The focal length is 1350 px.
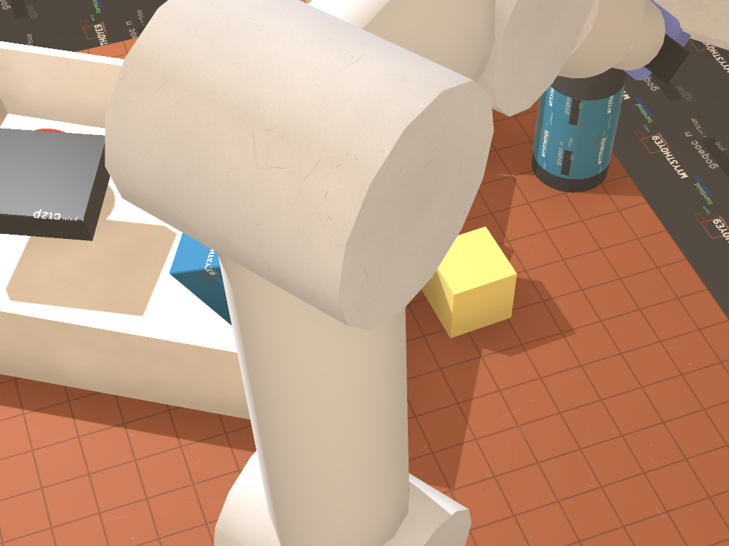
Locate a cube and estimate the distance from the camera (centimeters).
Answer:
(472, 284), 94.3 centimeters

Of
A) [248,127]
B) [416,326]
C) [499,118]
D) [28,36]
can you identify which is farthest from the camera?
[28,36]

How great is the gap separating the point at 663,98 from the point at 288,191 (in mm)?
2175

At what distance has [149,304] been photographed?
38.99 inches

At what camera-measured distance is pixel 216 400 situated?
91.9cm

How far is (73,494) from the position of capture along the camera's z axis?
88.9 centimetres

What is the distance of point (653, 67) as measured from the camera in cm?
70.5

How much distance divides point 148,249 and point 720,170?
61.47 inches

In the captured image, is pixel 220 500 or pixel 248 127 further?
pixel 220 500

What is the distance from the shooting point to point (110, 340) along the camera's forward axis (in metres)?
0.892

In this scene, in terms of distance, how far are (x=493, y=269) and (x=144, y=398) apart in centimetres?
26.0

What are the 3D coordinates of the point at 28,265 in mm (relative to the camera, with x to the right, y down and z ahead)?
(-253, -6, 1015)

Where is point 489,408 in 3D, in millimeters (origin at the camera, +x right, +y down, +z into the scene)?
(86, 94, 934)

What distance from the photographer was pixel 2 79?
1095 mm

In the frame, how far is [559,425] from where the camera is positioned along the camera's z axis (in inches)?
36.41

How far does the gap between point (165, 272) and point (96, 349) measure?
12.3 cm

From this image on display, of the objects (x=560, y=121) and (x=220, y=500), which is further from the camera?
(x=560, y=121)

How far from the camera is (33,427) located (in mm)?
923
